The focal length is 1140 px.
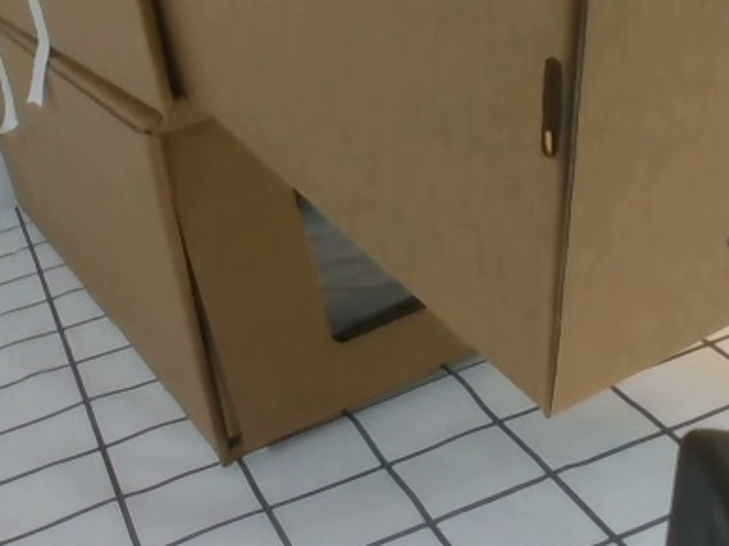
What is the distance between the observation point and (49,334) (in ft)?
1.874

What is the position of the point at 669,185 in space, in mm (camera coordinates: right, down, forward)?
(61, -17, 231)

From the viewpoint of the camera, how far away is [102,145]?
17.50 inches

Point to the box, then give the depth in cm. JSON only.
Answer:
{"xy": [372, 93], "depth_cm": 26.3}

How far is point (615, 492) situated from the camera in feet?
1.353

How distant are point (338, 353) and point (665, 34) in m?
0.275

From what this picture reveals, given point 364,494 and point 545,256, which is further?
point 364,494

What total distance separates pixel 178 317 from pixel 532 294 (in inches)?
9.00

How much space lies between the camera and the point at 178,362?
0.468m

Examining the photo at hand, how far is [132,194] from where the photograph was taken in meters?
0.428

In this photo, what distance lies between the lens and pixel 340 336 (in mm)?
464

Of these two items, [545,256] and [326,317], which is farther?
[326,317]

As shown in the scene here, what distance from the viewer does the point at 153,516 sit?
1.416 ft

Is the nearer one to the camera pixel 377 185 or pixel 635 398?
pixel 377 185

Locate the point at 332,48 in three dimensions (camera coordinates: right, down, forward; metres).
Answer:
(-0.008, -0.054, 0.271)

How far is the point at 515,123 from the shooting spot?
21.7 centimetres

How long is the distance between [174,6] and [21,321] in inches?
11.17

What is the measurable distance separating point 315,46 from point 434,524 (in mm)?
199
